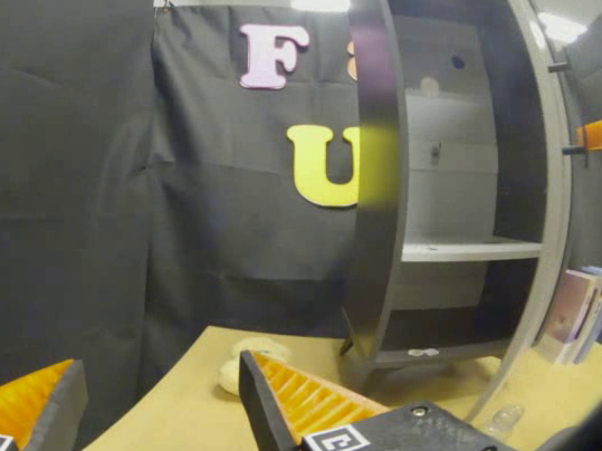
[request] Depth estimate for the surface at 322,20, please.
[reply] roughly 1.34m
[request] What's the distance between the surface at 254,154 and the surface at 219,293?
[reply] roughly 0.56m
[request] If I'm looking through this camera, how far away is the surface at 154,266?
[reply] roughly 1.17m
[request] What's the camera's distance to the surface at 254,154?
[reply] roughly 1.24m
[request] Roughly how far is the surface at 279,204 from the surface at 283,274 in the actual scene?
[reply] roughly 0.27m
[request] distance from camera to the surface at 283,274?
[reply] roughly 1.25m
